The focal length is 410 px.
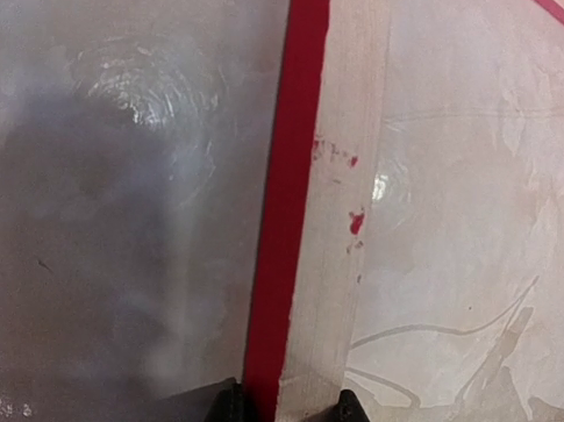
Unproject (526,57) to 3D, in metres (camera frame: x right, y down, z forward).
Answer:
(0.093, -0.058, 0.130)

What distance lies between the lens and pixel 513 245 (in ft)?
0.447

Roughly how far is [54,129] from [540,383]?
0.222m

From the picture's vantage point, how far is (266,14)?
8.9cm

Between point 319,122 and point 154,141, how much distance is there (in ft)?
0.112

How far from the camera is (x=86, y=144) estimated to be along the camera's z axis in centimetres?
7.7

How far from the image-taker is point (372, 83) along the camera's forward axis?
84mm

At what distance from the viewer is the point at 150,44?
0.259 feet

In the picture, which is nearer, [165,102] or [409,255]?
[165,102]

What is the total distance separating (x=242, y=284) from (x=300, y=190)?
2.8cm

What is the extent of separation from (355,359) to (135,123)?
0.085 m

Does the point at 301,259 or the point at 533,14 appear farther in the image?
the point at 533,14

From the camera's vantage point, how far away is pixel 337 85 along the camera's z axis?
8.1 cm

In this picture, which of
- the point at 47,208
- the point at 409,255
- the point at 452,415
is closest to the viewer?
the point at 47,208

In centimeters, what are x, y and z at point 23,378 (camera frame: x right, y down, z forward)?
(-5.8, 3.8, 7.5)

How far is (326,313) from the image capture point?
0.080 m

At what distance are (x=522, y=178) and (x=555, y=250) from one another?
0.148 feet

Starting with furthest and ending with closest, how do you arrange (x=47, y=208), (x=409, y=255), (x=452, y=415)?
(x=452, y=415), (x=409, y=255), (x=47, y=208)

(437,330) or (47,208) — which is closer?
(47,208)

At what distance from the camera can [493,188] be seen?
0.127m

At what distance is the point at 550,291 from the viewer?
15.4 cm

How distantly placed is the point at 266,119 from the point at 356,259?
0.037m

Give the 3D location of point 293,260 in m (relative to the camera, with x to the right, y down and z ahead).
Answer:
(0.002, 0.010, 0.079)
